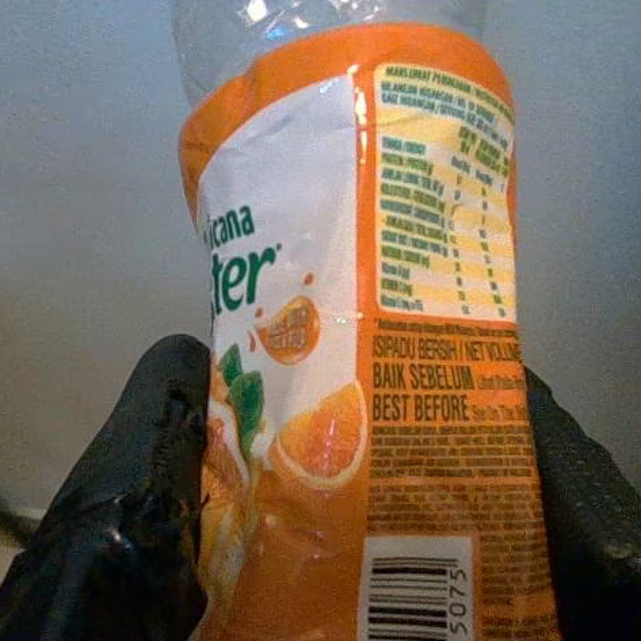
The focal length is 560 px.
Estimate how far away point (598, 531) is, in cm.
6.0
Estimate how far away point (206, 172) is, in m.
0.078
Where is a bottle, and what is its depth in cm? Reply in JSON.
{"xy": [373, 515], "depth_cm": 6.1}
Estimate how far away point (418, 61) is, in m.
0.070
